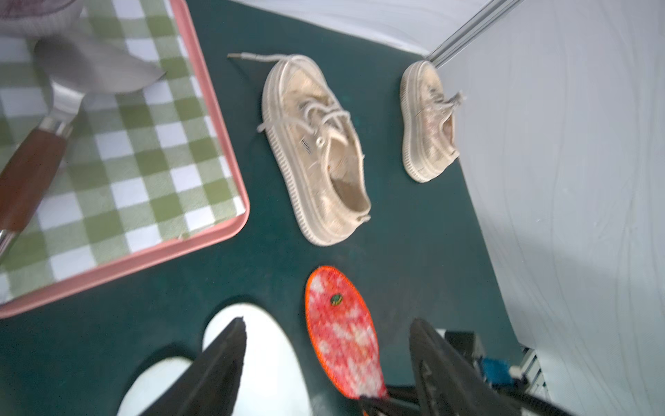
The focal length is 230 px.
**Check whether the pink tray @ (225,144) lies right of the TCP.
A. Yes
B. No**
B

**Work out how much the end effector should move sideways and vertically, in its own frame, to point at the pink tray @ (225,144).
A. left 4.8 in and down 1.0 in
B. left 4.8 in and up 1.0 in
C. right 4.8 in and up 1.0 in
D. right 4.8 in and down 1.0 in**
B

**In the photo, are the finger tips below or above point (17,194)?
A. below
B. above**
A

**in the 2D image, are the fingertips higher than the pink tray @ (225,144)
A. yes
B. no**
B

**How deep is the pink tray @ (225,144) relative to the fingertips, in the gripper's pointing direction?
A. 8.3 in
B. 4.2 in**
A

